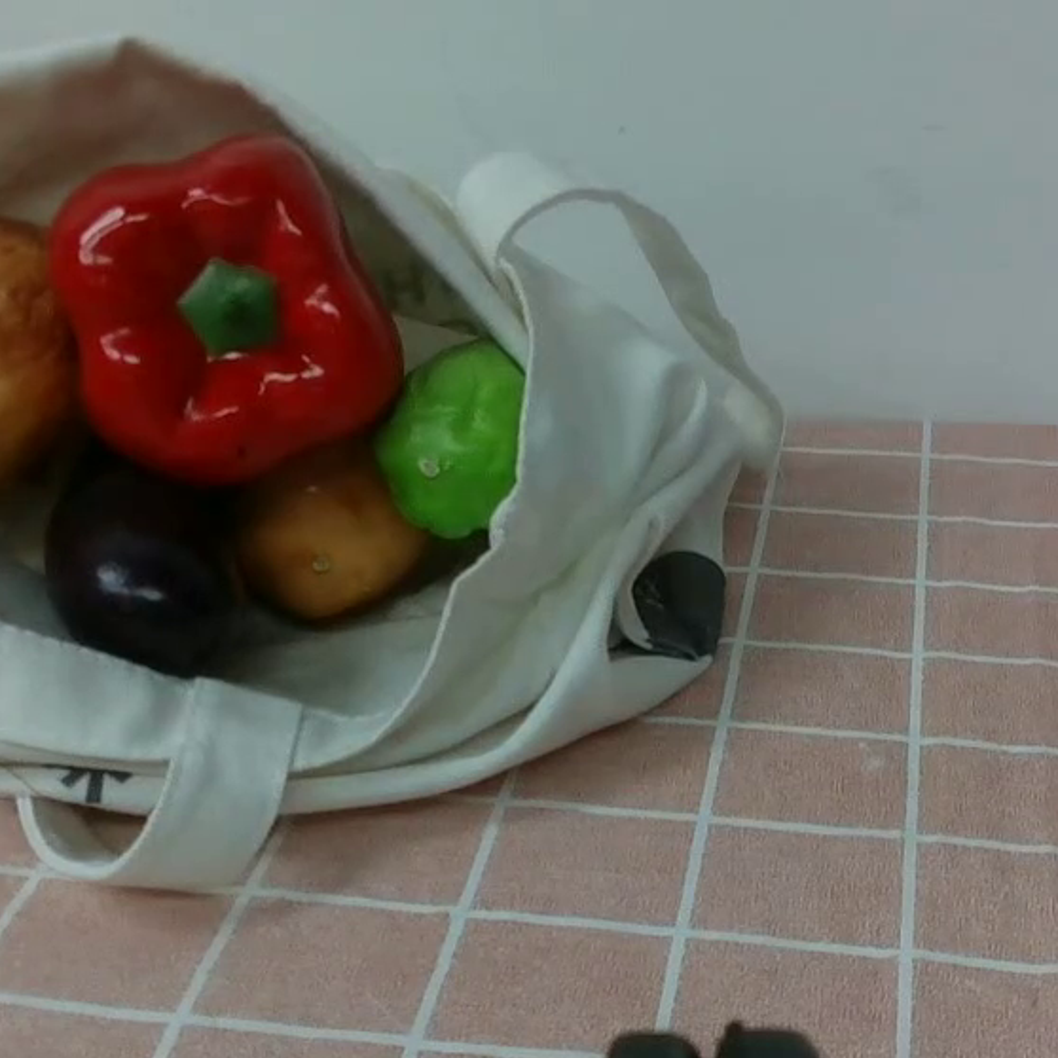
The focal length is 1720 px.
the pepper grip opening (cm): 7
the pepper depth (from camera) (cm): 40
